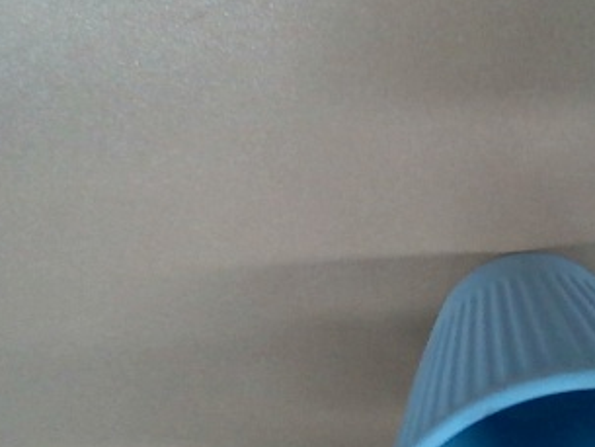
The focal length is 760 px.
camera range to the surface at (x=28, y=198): 0.233m.
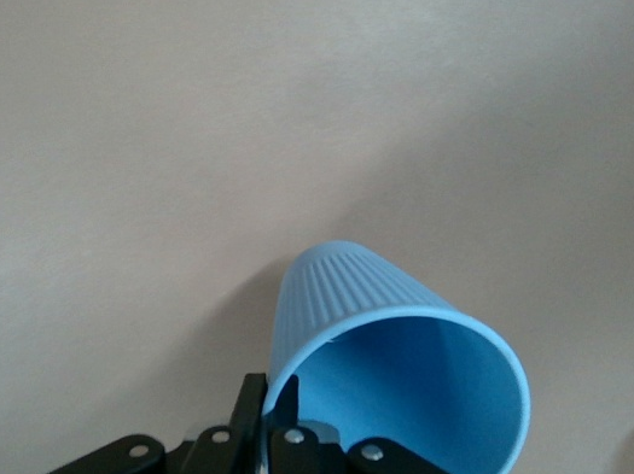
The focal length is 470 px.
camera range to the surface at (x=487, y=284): 0.307m.
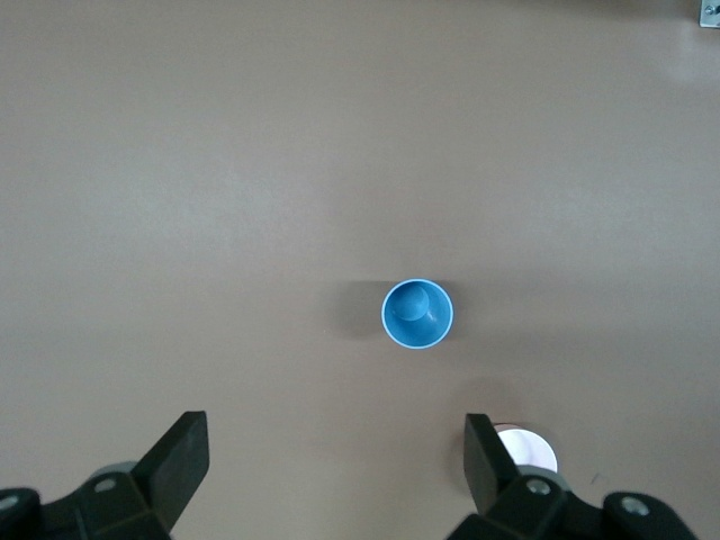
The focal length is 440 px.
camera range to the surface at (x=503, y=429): 0.619m.
